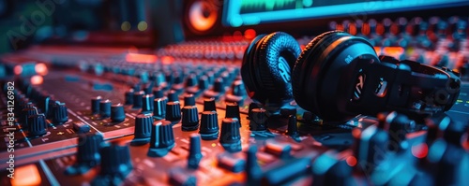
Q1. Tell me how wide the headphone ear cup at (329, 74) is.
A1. I'd estimate 7.6 centimeters.

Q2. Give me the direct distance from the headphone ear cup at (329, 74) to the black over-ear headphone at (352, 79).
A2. Approximately 1.9 centimeters.

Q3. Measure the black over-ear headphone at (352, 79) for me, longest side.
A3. Maybe 18.9 centimeters.

